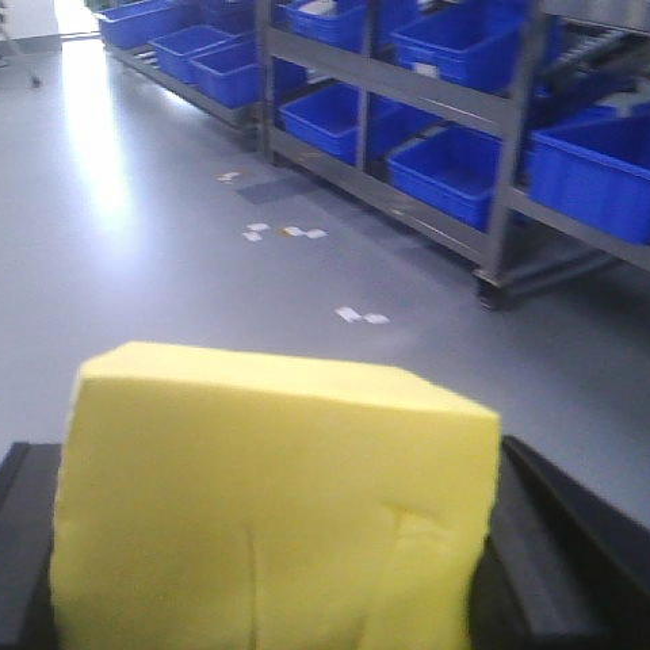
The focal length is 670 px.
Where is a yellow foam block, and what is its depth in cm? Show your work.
Pixel: (262, 501)
Edges: (59, 492), (487, 528)
Span in pixels = √((487 - 59)² + (528 - 492)²) = 430 px
True span ≈ 5.7 cm
Depth = focal length · true span / span in pixels = 670 · 5.7 / 430 = 8.9 cm
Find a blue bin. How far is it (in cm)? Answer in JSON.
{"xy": [618, 175], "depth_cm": 149.2}
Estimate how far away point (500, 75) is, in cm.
198.8
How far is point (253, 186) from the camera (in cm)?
284.8
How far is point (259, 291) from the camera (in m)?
2.120
